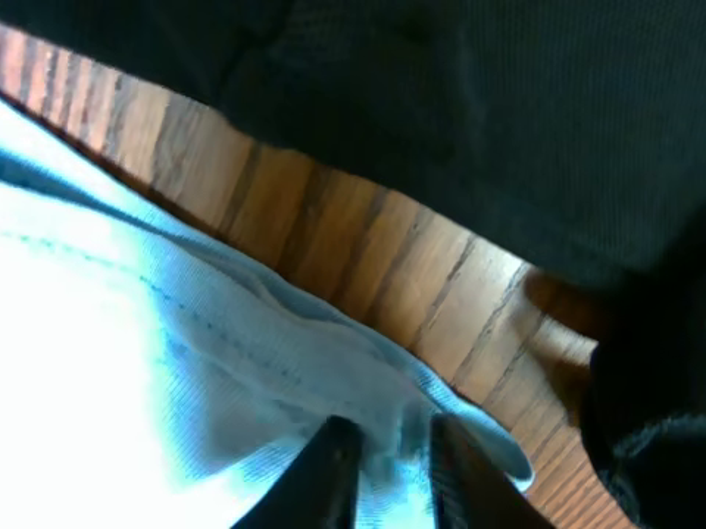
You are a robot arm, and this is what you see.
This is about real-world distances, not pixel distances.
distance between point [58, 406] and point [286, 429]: 0.044 m.
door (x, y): Door not found.
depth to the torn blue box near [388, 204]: No torn blue box in view.
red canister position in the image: Can't see any red canister.
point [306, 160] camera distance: 0.081 m.
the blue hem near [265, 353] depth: 0.089 m.
